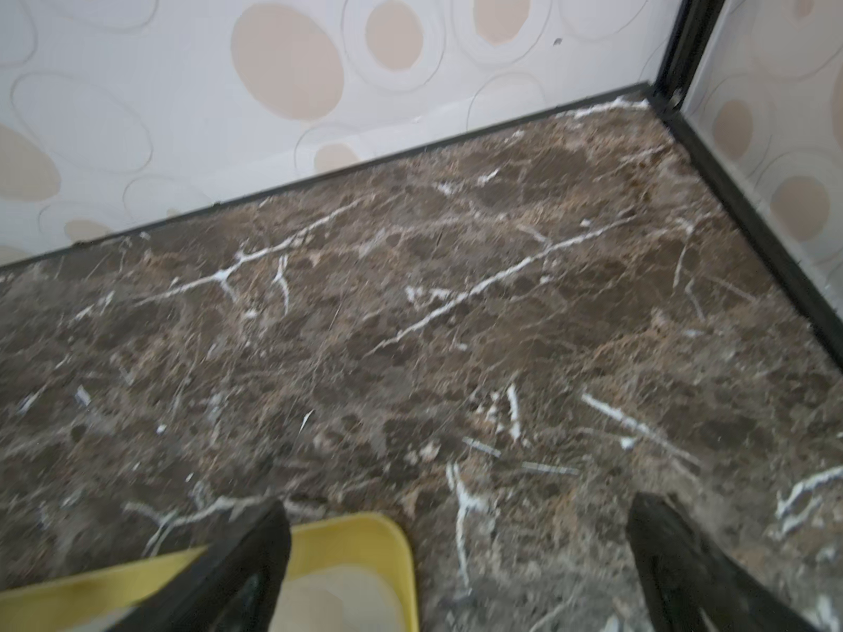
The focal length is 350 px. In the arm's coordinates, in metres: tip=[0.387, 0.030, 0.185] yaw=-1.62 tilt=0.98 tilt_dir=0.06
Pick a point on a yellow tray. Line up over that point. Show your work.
Yellow tray: at (361, 538)
Where the gripper would land: (498, 518)
Error right in the picture ≈ -0.096 m
Error up in the picture ≈ -0.011 m
Picture right, in the arm's axes = (cos(yaw), sin(yaw)) = (cos(-1.62), sin(-1.62)) = (-0.049, -0.999)
Picture up, in the arm's axes = (-sin(yaw), cos(yaw)) = (0.999, -0.049)
Move = error right × picture right + error up × picture up = -0.096 × (-0.049, -0.999) + (-0.011) × (0.999, -0.049) = (-0.006, 0.096) m
Target = tip + move = (0.387, 0.030) + (-0.006, 0.096) = (0.381, 0.126) m
Length of the move = √((-0.006)² + 0.096²) = 0.096 m
Lined up before moving (within 0.02 m)? 0.096 ≥ 0.02, so no
